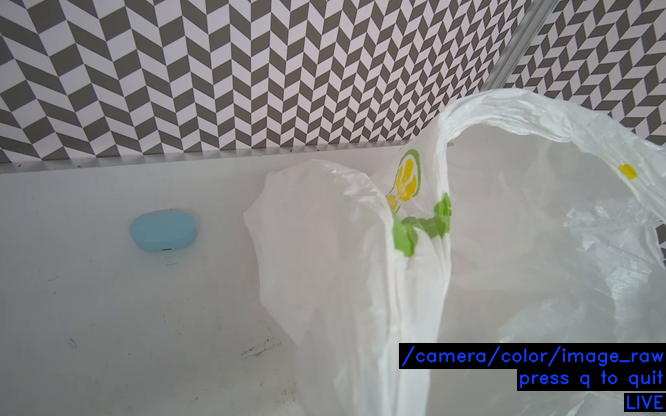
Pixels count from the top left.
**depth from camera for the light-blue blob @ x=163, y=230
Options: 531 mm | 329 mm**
329 mm

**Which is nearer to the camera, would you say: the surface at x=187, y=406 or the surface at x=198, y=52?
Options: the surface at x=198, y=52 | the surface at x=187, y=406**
the surface at x=187, y=406

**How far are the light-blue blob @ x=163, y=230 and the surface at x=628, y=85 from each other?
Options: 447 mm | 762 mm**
762 mm

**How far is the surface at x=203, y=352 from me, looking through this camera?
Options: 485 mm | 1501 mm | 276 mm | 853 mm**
276 mm

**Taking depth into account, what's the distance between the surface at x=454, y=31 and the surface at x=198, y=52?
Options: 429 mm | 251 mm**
429 mm

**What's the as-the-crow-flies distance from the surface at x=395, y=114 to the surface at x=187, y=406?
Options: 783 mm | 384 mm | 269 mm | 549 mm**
549 mm

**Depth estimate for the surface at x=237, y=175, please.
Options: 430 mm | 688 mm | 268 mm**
430 mm

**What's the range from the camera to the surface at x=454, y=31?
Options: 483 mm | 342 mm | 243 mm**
483 mm

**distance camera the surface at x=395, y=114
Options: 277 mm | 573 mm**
573 mm

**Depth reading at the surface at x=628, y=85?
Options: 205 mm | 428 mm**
428 mm

